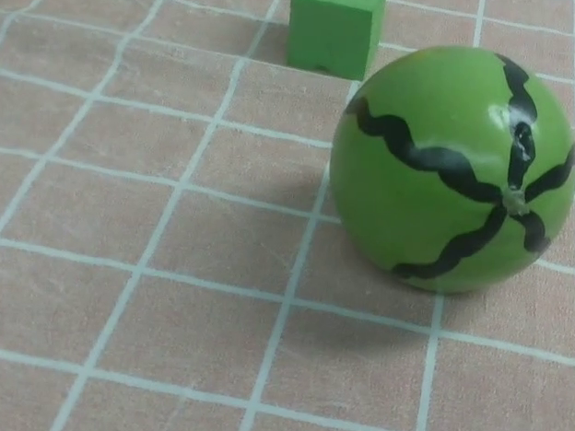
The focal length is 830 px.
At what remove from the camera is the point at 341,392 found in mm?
244

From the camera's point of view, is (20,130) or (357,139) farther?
(20,130)

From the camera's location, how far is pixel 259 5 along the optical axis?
1.297 feet

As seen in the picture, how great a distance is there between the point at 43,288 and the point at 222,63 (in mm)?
135

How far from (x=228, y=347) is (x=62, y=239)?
0.229 feet

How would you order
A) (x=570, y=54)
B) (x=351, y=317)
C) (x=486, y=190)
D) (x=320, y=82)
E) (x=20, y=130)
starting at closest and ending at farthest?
(x=486, y=190), (x=351, y=317), (x=20, y=130), (x=320, y=82), (x=570, y=54)

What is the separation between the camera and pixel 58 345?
0.830ft

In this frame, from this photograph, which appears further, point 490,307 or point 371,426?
point 490,307

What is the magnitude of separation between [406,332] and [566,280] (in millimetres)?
63

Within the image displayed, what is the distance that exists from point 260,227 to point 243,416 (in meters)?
0.075

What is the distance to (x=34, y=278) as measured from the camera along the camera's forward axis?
0.271 m

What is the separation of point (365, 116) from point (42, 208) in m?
0.119

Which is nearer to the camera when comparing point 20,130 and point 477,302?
point 477,302

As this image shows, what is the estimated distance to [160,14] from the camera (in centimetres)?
38.3

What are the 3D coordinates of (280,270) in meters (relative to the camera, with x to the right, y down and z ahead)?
(-0.002, 0.018, 0.278)

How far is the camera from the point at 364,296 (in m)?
0.271

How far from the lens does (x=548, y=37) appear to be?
39.3 centimetres

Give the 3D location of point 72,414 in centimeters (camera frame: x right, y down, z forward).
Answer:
(-5.8, 5.4, 23.7)

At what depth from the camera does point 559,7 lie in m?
0.413

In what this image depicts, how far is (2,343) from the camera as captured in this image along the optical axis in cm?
25.3

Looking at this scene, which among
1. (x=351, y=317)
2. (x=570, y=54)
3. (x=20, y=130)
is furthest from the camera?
(x=570, y=54)

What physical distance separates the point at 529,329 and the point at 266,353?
85mm

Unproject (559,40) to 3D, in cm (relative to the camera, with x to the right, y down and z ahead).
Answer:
(13.1, -8.5, 39.1)
